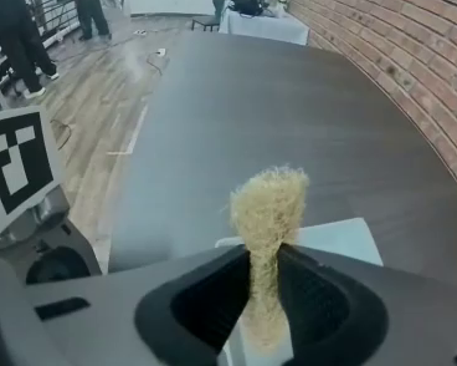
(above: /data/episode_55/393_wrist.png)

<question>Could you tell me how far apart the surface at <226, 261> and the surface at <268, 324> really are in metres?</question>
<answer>Around 0.068 m.</answer>
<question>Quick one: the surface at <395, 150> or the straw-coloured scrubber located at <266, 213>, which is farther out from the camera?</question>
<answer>The surface at <395, 150>.</answer>
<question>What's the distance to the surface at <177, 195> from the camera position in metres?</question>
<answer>Around 0.272 m.</answer>
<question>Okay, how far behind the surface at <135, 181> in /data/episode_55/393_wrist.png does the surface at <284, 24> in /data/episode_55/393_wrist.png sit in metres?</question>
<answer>Around 0.674 m.</answer>
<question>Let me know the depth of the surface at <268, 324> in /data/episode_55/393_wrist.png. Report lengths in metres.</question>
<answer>Around 0.115 m.</answer>
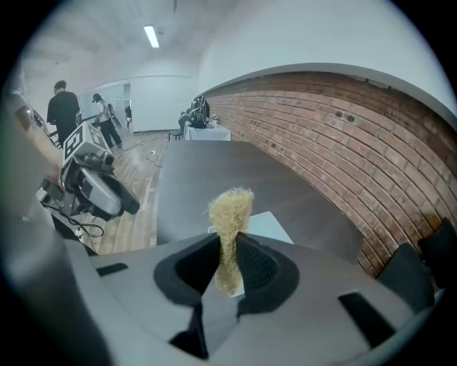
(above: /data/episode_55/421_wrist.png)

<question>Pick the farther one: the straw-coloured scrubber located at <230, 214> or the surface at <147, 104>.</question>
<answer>The surface at <147, 104>.</answer>
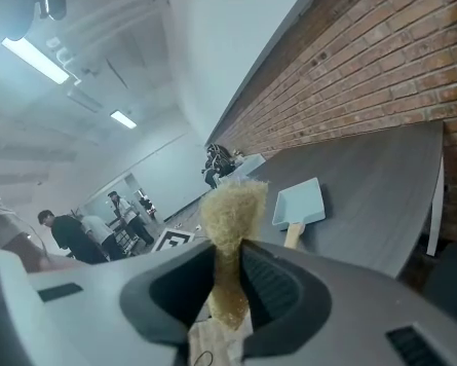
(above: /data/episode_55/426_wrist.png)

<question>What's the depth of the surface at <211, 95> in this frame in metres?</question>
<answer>Around 1.690 m.</answer>
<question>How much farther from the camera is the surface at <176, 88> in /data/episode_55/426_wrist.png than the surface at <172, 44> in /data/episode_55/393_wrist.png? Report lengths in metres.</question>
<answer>0.735 m.</answer>
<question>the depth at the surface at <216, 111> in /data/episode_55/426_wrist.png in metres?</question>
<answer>Around 1.924 m.</answer>
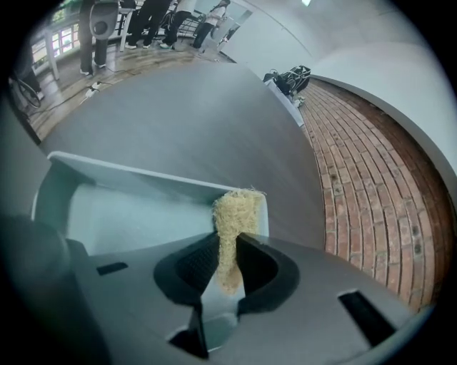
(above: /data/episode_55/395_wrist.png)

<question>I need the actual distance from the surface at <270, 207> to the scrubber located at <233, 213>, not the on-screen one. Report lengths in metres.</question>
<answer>Around 0.102 m.</answer>
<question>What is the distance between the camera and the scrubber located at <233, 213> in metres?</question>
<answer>Around 0.104 m.</answer>
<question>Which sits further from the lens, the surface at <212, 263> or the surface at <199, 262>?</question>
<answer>The surface at <212, 263>.</answer>
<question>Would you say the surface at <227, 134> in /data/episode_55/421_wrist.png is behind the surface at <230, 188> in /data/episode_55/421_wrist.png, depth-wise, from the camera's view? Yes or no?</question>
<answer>Yes.</answer>
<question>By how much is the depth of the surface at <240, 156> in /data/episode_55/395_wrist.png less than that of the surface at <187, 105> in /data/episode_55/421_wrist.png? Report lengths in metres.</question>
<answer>3.158 m.</answer>
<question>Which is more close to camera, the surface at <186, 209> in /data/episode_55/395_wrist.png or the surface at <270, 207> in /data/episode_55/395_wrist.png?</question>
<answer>The surface at <186, 209> in /data/episode_55/395_wrist.png.</answer>
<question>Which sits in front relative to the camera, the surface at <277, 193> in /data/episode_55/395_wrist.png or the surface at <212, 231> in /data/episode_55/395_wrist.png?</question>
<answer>The surface at <212, 231> in /data/episode_55/395_wrist.png.</answer>
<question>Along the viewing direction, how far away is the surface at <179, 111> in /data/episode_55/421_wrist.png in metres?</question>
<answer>Around 3.365 m.</answer>
